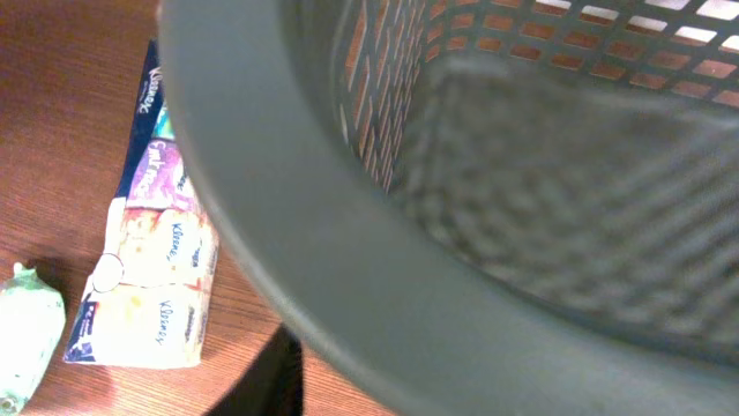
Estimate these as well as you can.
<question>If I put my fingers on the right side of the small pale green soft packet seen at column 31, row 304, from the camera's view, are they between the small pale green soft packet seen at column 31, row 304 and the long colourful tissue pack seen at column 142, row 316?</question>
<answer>yes</answer>
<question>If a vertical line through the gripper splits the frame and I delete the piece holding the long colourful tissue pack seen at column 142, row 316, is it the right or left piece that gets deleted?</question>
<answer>left</answer>
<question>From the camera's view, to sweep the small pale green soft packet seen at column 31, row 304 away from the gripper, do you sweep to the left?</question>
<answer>yes</answer>
